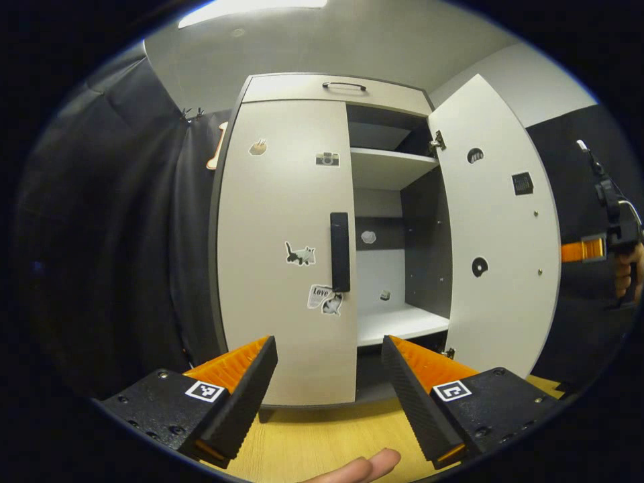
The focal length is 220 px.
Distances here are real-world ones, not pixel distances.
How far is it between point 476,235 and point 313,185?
12.67 inches

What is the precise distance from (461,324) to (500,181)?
12.99 inches

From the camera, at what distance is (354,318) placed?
1.179 ft

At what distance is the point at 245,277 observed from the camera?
13.49 inches

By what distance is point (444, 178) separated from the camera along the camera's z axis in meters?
0.416

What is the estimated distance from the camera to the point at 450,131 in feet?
1.162

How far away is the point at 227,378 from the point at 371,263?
2.059 ft

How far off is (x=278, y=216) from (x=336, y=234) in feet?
0.349

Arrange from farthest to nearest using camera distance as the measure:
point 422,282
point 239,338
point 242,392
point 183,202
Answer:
point 183,202 → point 422,282 → point 239,338 → point 242,392

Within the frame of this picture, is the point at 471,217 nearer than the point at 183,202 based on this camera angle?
Yes

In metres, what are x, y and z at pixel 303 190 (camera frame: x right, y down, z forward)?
(-0.033, -0.101, 0.365)

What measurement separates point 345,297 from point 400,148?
1.923ft

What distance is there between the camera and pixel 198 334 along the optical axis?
71.7 cm

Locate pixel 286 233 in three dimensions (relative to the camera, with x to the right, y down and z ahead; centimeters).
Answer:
(-6.0, -1.5, 35.6)

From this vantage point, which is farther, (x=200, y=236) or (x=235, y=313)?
(x=200, y=236)

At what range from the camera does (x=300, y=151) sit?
373 mm

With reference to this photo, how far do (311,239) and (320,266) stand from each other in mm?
55

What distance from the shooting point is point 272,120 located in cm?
37.6

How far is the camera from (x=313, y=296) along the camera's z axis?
1.162ft

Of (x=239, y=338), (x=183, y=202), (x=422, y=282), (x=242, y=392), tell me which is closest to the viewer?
(x=242, y=392)

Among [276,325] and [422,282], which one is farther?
[422,282]

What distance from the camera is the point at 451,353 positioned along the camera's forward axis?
0.358 m

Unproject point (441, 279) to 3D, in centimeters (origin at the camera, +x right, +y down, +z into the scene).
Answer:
(29.4, 10.5, 46.1)
